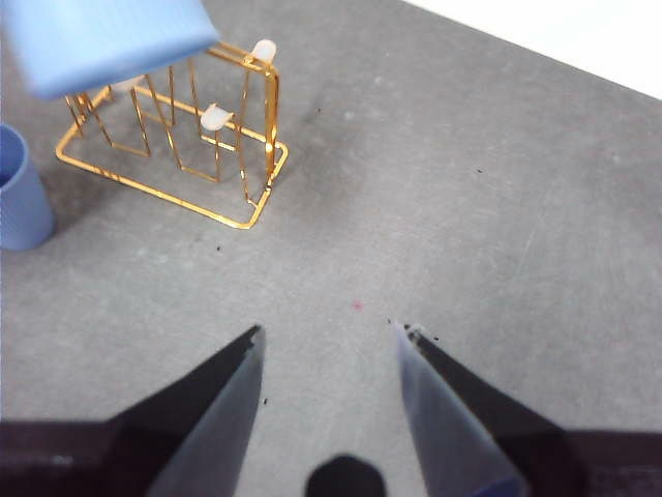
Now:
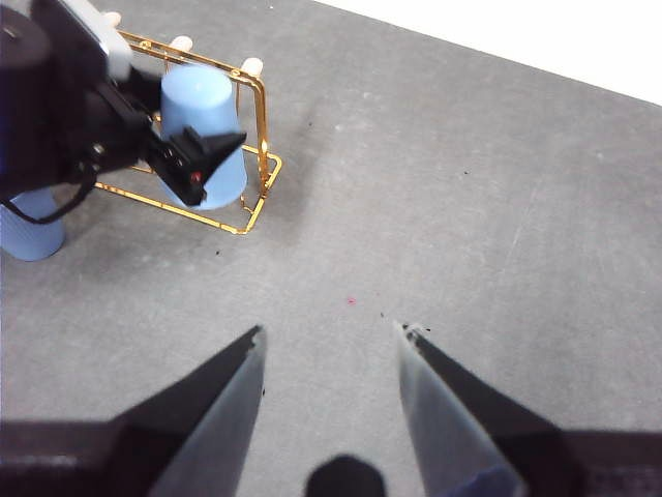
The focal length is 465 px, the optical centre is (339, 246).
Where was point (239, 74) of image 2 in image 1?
[252, 60]
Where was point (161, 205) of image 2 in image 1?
[159, 194]
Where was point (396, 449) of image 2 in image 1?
[400, 465]
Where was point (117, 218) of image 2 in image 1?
[111, 207]
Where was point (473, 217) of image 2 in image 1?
[485, 220]
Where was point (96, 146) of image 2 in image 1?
moved
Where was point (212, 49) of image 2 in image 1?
[216, 20]
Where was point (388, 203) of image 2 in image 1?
[398, 201]
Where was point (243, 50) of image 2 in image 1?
[249, 23]
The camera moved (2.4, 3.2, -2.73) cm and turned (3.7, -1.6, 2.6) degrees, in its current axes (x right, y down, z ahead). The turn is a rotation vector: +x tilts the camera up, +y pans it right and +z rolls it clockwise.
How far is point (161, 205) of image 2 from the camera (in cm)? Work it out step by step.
In image 1: (159, 194)
Lens distortion: small
Without the rotation = (159, 194) rotated by (-3.7, 1.6, -2.6) degrees = (173, 232)
Parallax in y = 232 - 205 = 27 px
Pixels from centre = 232 - 246 = -14 px
Depth = (focal length * move down - pixels from centre * move ahead) / parallax = (465 * 3.2 - (-14) * (-2.73)) / 27 = (1488 - 38.22) / 27 = 1449.78 / 27 = 53.7 cm
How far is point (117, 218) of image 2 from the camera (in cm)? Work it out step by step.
In image 1: (111, 207)
Lens distortion: small
Without the rotation = (111, 207) rotated by (-3.7, 1.6, -2.6) degrees = (127, 247)
Parallax in y = 247 - 218 = 29 px
Pixels from centre = 247 - 246 = 1 px
Depth = (focal length * move down - pixels from centre * move ahead) / parallax = (465 * 3.2 - 1 * (-2.73)) / 29 = (1488 - (-2.73)) / 29 = 1490.73 / 29 = 51.4 cm
